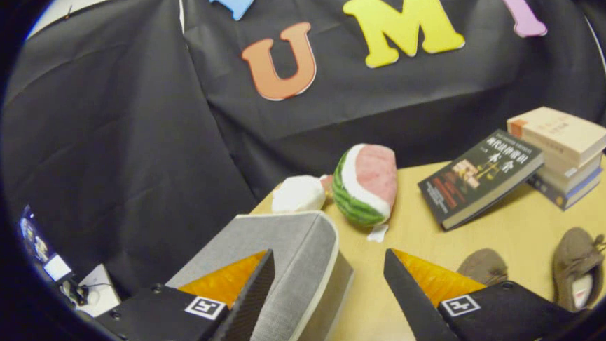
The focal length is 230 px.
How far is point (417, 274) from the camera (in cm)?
10.3
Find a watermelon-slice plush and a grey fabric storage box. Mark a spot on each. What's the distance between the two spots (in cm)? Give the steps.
Watermelon-slice plush: pixel (365, 178), depth ≈ 47.4 cm
Grey fabric storage box: pixel (315, 271), depth ≈ 24.3 cm
Offset in the image plane ≈ 13.8 cm
Depth offset = 47.4 - 24.3 = 23.1 cm
Total distance = √(offset in the image plane² + depth offset²) = √(13.8² + 23.1²) = 26.9 cm
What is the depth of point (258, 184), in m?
1.06
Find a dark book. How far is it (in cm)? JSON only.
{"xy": [501, 161], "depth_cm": 38.5}
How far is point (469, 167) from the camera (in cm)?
45.1
